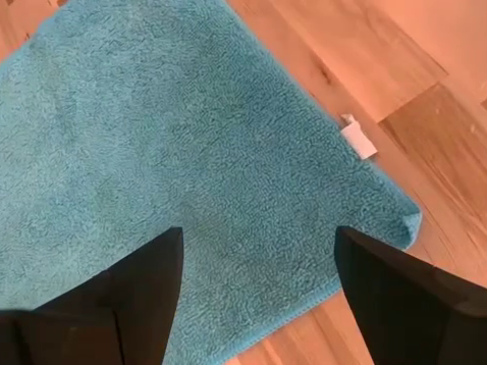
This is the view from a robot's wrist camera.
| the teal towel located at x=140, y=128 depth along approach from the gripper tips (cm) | 12.7 |
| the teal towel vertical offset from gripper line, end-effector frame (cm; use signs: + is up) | +1.3 |
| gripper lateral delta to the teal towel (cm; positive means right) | -7.3 |
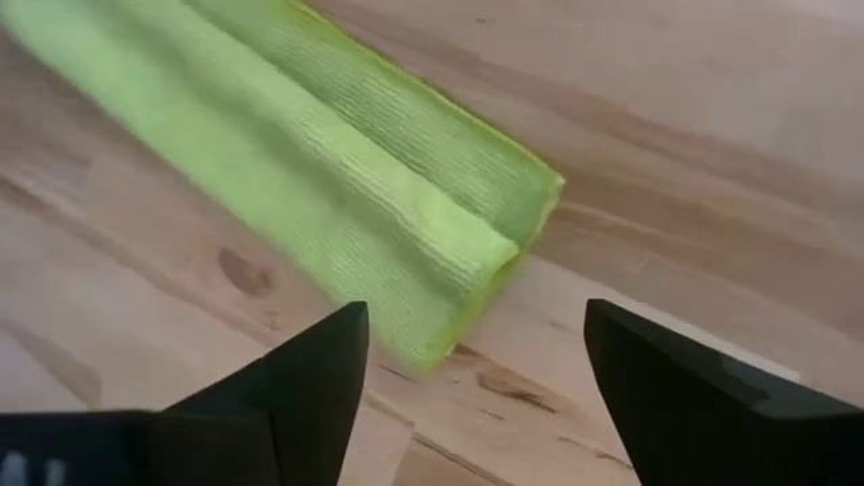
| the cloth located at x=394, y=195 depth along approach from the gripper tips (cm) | 5.5 |
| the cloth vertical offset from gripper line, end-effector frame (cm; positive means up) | +1.8 |
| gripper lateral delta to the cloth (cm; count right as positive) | -2.6 |
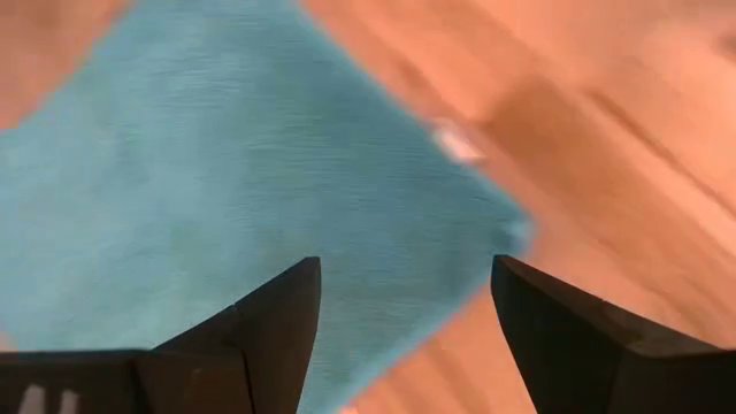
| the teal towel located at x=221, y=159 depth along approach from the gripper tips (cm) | 11.9 |
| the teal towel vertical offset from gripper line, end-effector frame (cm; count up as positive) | +0.6 |
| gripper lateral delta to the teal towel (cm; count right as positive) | -10.1 |
